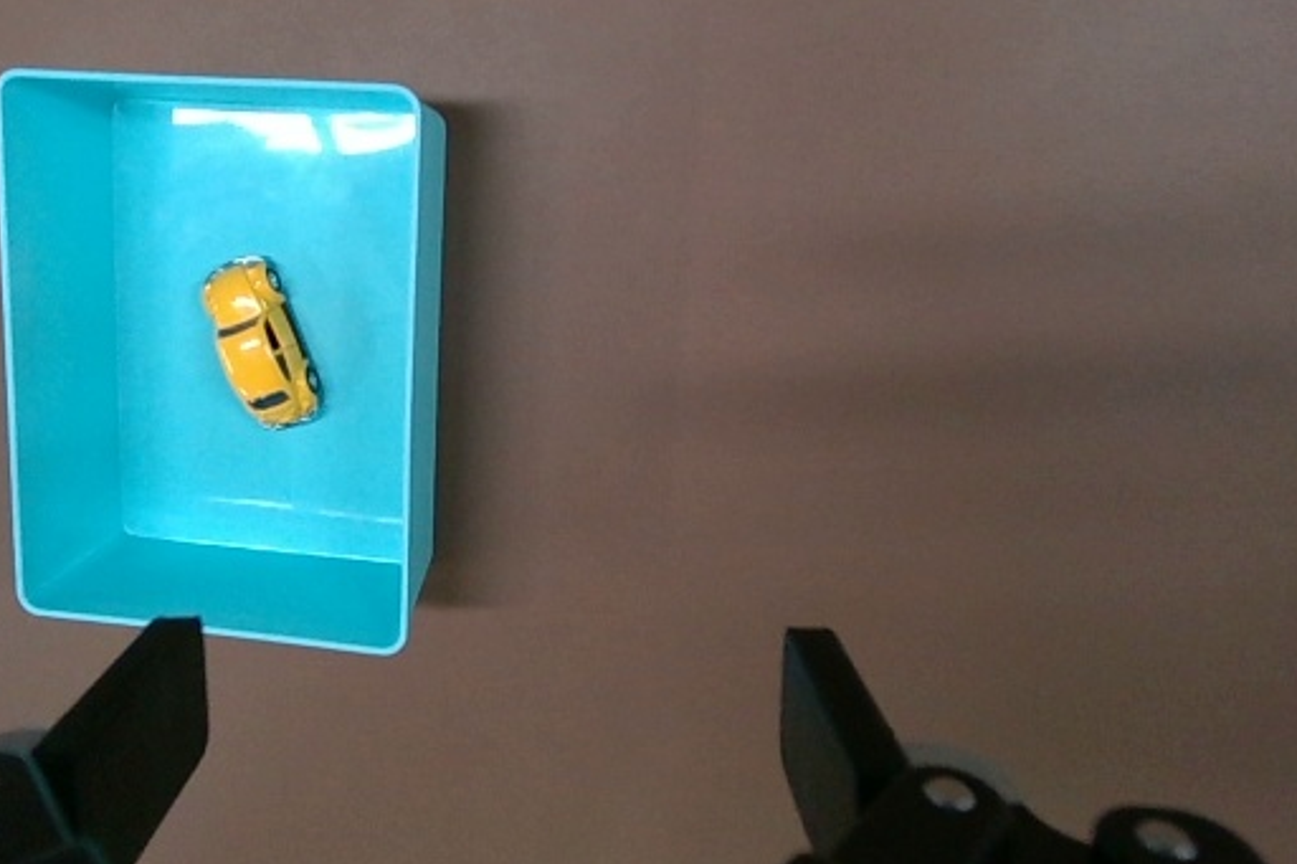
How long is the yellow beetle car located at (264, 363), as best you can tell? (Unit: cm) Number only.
10.7
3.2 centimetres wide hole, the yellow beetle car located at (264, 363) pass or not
nope
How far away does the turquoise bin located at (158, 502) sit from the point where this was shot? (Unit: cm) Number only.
67.8
